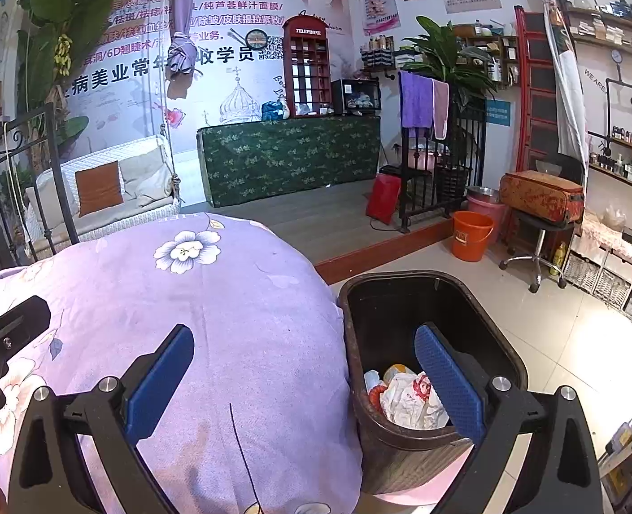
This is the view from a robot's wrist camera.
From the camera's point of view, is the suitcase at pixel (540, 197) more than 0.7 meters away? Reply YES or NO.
YES
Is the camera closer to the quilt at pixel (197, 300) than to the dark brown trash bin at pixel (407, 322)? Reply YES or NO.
YES
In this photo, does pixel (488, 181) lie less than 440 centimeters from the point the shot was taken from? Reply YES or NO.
YES
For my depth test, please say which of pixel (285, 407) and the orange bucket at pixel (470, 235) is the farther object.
It would be the orange bucket at pixel (470, 235).
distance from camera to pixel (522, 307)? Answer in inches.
It's 44.5 inches away.
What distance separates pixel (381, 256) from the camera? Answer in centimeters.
160.9 centimeters or so.
